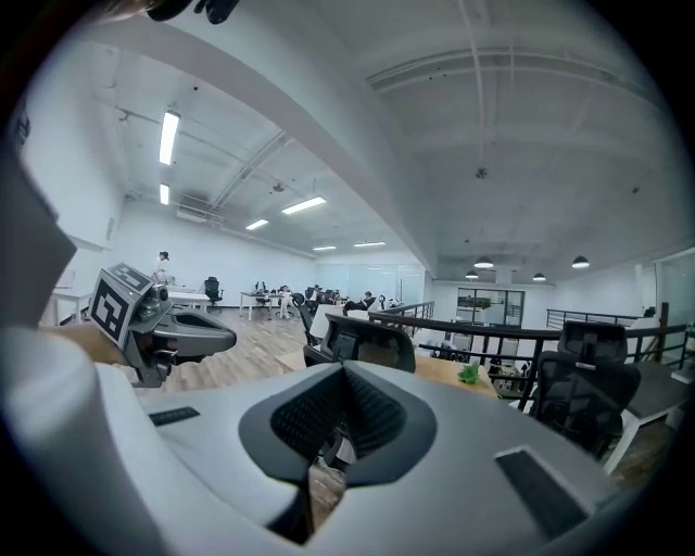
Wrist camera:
**Question:** Which lies at the greater depth: pixel 269,328 or pixel 415,211?
**Answer:** pixel 269,328

**Question:** Calculate the distance from pixel 269,328 to pixel 492,225. (Unit: feet)
**Answer:** ~21.9 ft

**Question:** Which one is deeper in the image, pixel 256,154 or pixel 290,266?
**Answer:** pixel 290,266

**Question:** how far is it pixel 415,211 to pixel 350,159
(Unit: feet)
**Answer:** ~6.8 ft

**Question:** Quick one: depth of pixel 492,225? (Unit: feet)
**Answer:** ~11.9 ft

**Question:** Pixel 350,159 is how far from the camera? (Unit: feet)
**Answer:** ~3.5 ft

**Question:** depth of pixel 257,288
(Unit: feet)
**Answer:** ~19.5 ft

